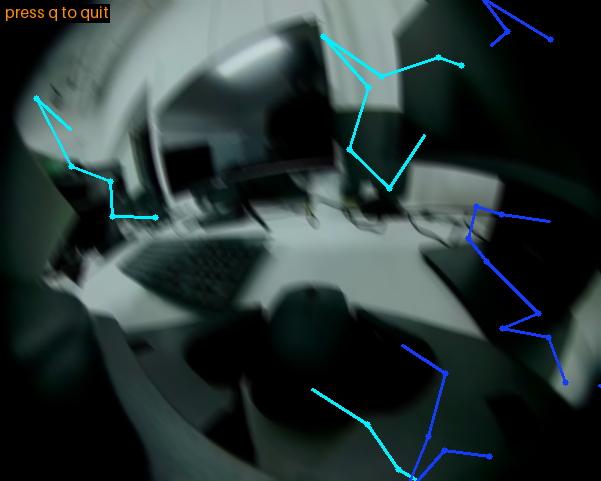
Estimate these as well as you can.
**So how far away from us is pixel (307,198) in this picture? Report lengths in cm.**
42.0

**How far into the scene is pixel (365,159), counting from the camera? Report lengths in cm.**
32.2

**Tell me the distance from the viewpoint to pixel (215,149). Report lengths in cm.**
29.4

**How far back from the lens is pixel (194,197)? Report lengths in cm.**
51.2

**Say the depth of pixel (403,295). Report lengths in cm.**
12.0

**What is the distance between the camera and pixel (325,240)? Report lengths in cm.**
22.7

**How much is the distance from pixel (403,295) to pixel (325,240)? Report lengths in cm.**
13.6

